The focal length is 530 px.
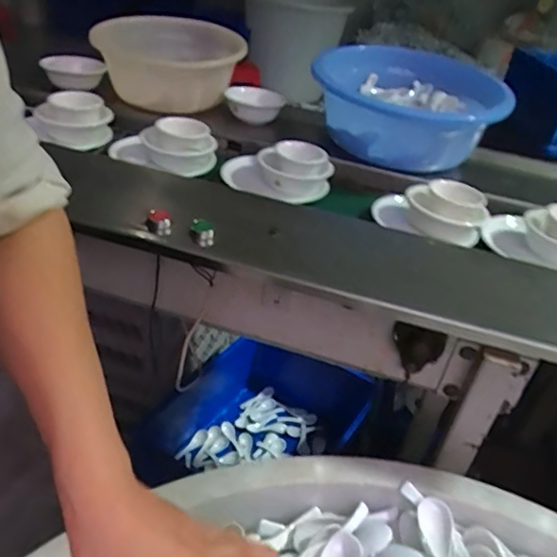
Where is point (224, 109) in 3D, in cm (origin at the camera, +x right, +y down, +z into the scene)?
(-10.5, -32.9, 103.0)

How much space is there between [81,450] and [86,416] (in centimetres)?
2.1

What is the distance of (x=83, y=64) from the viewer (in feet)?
3.264

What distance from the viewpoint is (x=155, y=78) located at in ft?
3.130

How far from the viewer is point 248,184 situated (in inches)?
32.06

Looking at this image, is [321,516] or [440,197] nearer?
[321,516]

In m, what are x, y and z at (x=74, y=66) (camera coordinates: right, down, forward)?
(-0.383, -0.397, 0.996)

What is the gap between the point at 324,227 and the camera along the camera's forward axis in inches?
26.28

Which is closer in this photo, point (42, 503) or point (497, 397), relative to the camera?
point (497, 397)

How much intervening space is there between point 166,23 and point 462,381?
85.0 cm

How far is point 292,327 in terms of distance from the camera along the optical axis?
2.706 feet

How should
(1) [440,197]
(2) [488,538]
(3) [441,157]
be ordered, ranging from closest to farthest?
(2) [488,538], (1) [440,197], (3) [441,157]

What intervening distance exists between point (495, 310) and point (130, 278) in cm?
54.3

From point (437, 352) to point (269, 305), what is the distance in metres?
0.256

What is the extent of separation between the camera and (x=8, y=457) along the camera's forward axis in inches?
49.83

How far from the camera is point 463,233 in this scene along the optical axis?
28.37 inches

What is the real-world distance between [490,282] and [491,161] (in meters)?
0.498

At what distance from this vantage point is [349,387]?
1.510 meters

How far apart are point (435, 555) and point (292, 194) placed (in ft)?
1.594

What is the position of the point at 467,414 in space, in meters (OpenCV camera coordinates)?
(0.280, 0.202, 0.786)

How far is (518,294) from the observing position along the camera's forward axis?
58.9 centimetres

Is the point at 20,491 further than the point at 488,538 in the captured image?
Yes

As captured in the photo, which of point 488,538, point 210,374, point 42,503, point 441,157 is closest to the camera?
point 488,538
